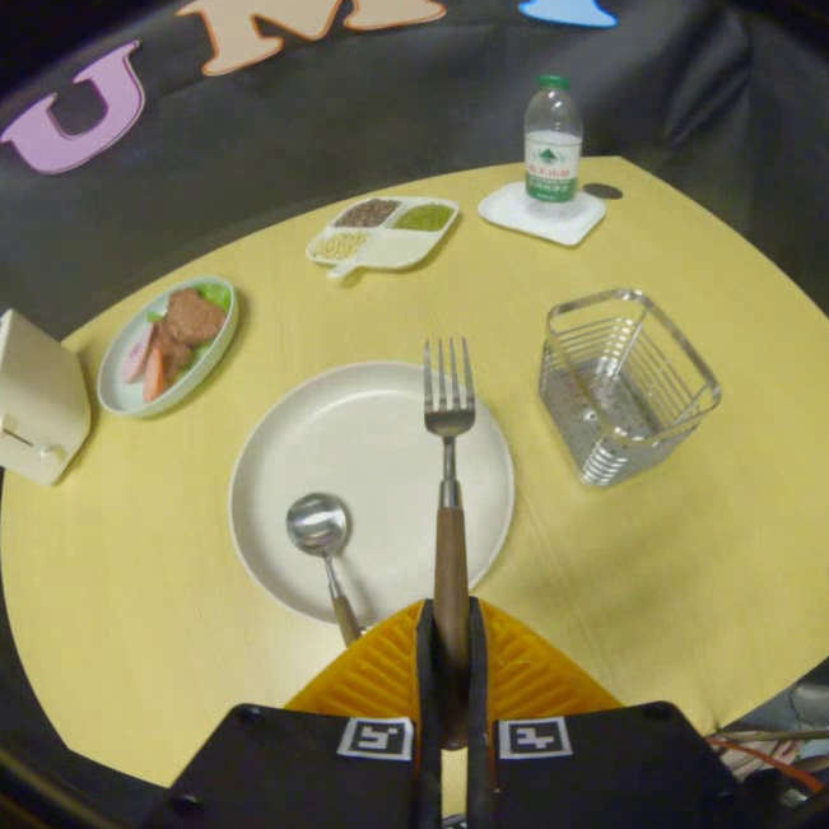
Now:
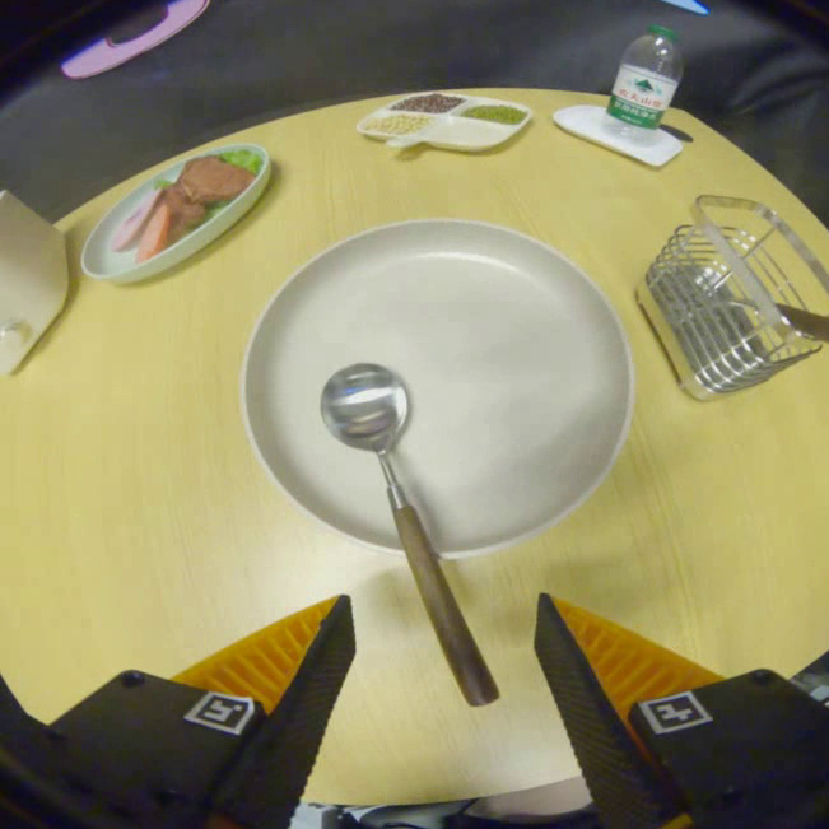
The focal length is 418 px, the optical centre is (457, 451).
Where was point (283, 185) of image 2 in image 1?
[251, 321]
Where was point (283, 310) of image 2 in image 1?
[254, 451]
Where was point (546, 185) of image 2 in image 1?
[466, 296]
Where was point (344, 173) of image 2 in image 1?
[298, 308]
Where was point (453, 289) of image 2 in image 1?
[379, 421]
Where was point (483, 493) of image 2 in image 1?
[406, 582]
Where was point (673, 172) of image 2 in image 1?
[594, 246]
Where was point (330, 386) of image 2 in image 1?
[291, 511]
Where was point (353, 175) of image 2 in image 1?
[305, 309]
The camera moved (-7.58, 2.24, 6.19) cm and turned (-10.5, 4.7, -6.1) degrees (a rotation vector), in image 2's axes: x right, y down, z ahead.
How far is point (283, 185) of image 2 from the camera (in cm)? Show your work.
In image 1: (251, 321)
Lens distortion: too large to triangulate
Depth by eye ~ 28.0 cm
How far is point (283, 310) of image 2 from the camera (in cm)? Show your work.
In image 1: (254, 451)
Lens distortion: too large to triangulate
Depth by eye ~ 21.1 cm
